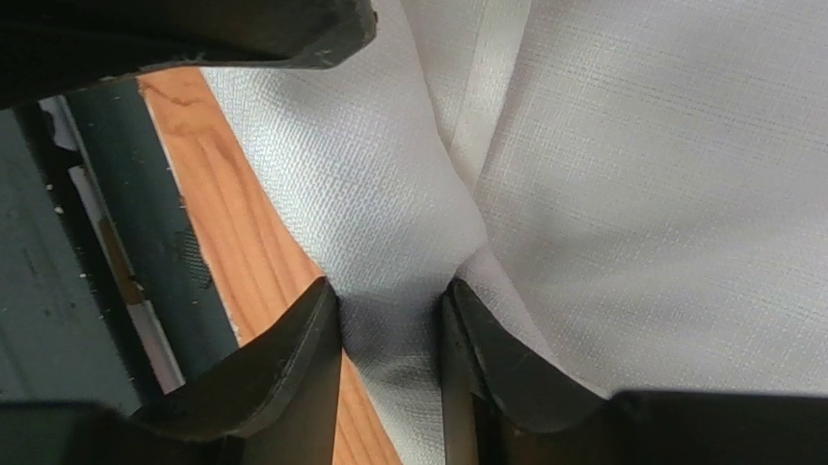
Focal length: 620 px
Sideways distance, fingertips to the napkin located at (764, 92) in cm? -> I'd say 7.8 cm to the right.
